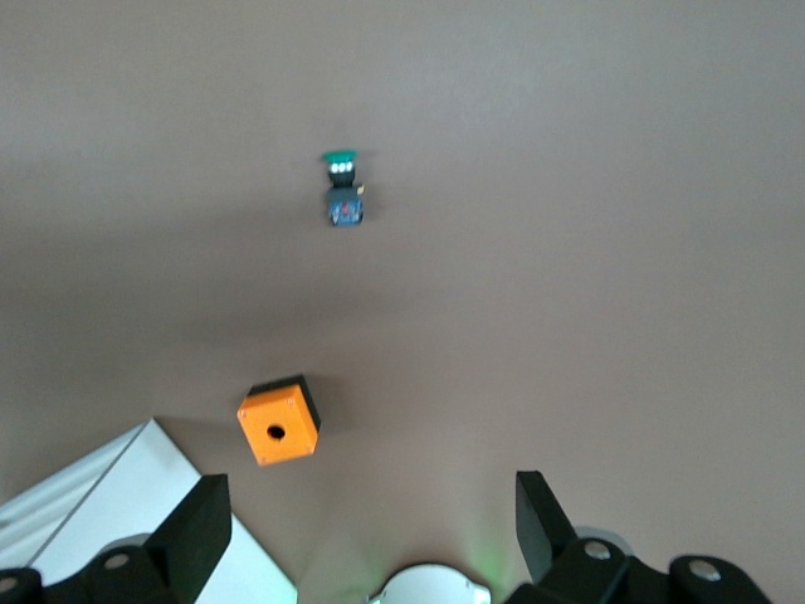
The Euclidean distance from the gripper fingertips to the orange box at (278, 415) is 0.440 m.
